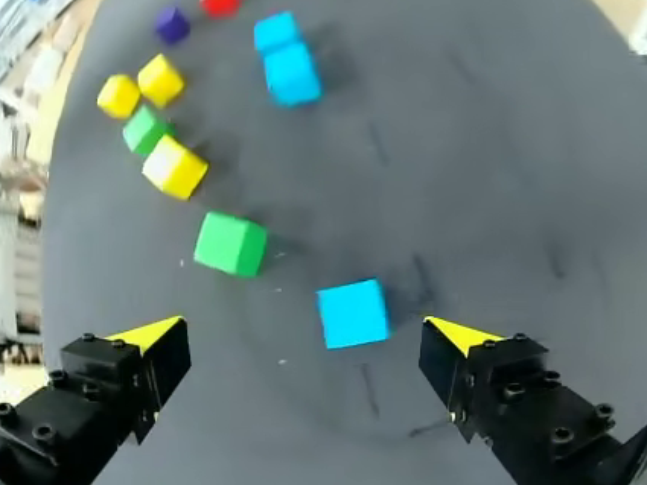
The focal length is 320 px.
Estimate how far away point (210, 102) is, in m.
0.252
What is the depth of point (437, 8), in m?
0.221
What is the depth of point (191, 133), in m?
0.248
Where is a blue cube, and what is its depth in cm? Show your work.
Pixel: (352, 310)
Edge pixels: (322, 320), (383, 308)
Apparent span = √((383 − 322)² + (320 − 308)²) = 62 px
Actual span ≈ 3.0 cm
Distance from the camera = focal length × actual span ÷ apparent span = 320 × 3.0 ÷ 62 = 15.5 cm
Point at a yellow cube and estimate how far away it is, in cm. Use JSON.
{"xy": [175, 171], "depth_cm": 20.5}
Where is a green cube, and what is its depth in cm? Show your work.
Pixel: (233, 242)
Edge pixels: (199, 233), (263, 255)
Apparent span = √((263 − 199)² + (255 − 233)²) = 68 px
Actual span ≈ 4.0 cm
Distance from the camera = focal length × actual span ÷ apparent span = 320 × 4.0 ÷ 68 = 18.8 cm
